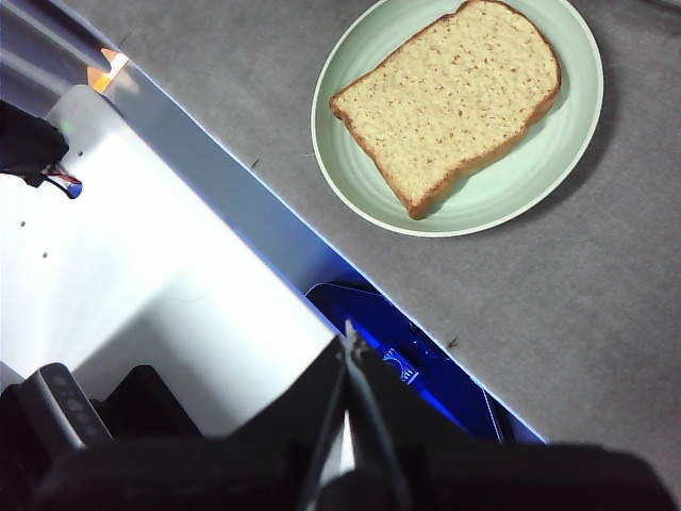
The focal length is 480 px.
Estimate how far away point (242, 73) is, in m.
0.427
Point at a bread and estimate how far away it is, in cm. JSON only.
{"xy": [460, 93], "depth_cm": 33.5}
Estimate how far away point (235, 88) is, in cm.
42.5
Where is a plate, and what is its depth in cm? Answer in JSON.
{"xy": [514, 183], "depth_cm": 32.8}
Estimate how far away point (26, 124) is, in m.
0.438
